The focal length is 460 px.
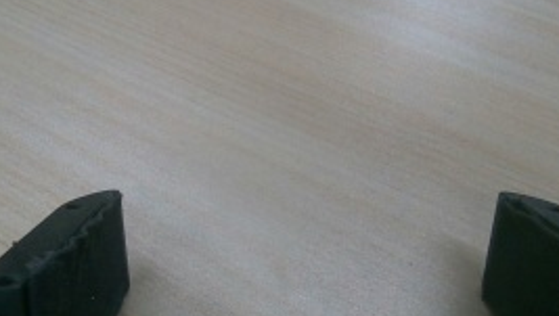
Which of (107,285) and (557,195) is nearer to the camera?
(107,285)

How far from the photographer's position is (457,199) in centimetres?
11.4

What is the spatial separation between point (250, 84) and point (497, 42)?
7.7cm

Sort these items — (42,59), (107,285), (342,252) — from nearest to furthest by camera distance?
(107,285) < (342,252) < (42,59)

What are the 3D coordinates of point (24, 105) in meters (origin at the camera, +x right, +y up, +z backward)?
(-0.071, 0.015, -0.124)

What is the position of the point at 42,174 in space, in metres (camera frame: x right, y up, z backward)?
(-0.060, -0.004, -0.113)

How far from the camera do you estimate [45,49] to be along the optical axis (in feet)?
0.445

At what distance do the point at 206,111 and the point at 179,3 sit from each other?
45mm

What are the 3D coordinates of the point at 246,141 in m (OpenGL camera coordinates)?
(-0.009, 0.004, -0.121)

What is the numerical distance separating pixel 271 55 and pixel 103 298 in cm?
8.6

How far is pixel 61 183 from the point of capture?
113 mm

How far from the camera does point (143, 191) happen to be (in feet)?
0.368

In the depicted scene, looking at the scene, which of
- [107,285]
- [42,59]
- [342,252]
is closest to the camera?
[107,285]

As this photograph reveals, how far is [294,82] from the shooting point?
0.432 ft

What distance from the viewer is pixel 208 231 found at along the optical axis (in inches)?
4.22

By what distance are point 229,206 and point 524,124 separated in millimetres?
84

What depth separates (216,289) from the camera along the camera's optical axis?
0.328 ft

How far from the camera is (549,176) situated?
0.119 m

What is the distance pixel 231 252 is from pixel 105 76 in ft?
0.213

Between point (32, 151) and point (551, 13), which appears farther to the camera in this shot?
point (551, 13)

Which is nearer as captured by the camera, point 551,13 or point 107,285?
point 107,285

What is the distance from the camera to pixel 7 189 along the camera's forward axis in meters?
0.111

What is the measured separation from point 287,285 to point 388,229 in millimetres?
28
